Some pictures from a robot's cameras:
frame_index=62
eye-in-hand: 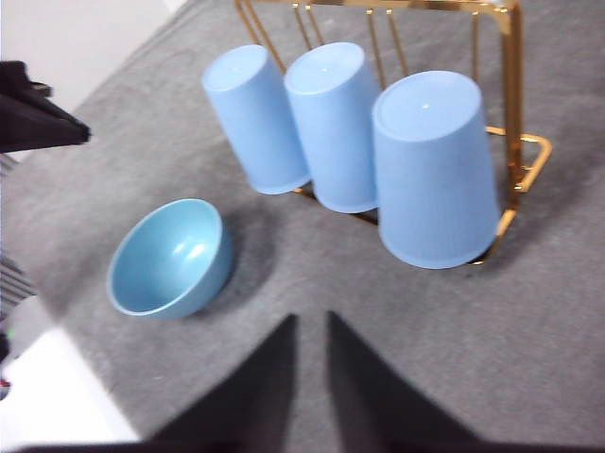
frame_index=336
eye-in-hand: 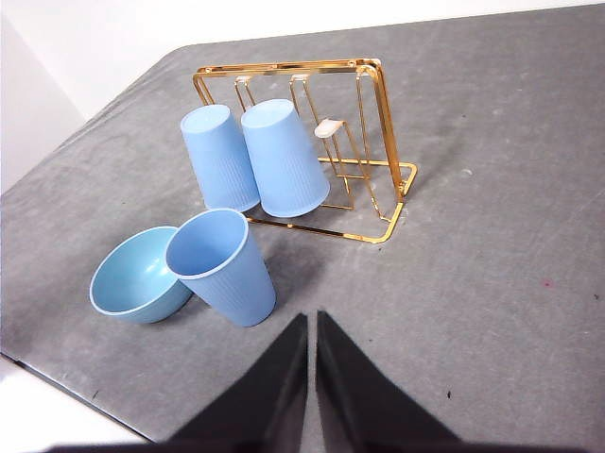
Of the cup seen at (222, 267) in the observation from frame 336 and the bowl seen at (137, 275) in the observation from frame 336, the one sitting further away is the bowl.
